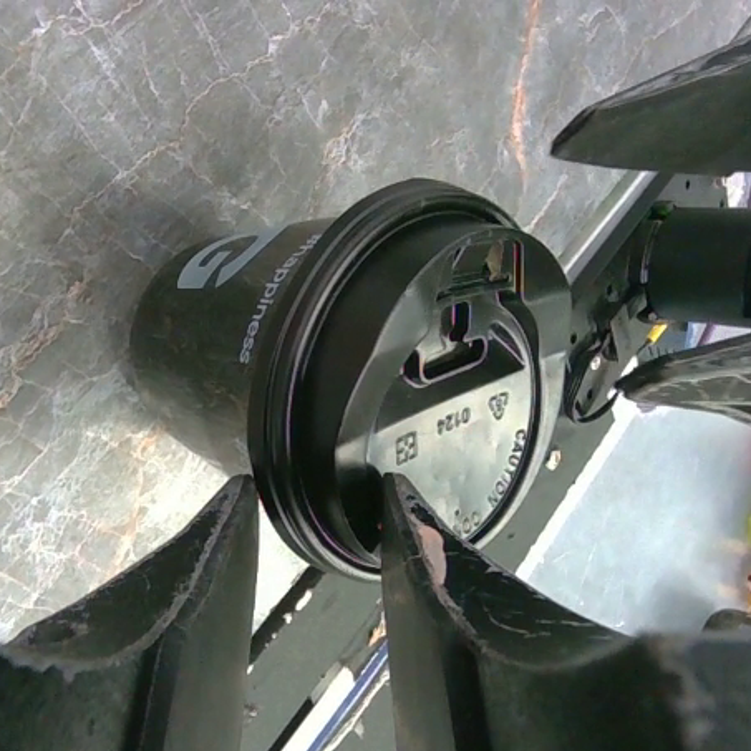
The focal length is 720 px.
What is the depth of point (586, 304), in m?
0.365
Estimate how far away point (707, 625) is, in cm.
61.7
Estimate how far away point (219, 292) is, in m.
0.167
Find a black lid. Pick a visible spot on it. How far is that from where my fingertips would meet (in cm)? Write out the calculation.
Where the fingertips would meet: at (315, 490), depth ~ 14.9 cm
Black lid: at (413, 382), depth ~ 14.6 cm
Ahead = object depth - fingertip depth = 14.6 - 14.9 = -0.3 cm
Right of the fingertips ~ 2.0 cm
Down from the fingertips ~ -2.2 cm
Total distance = sqrt(ahead**2 + right**2 + down**2) = sqrt((-0.3)**2 + 2.0**2 + (-2.2)**2) = 3.0 cm
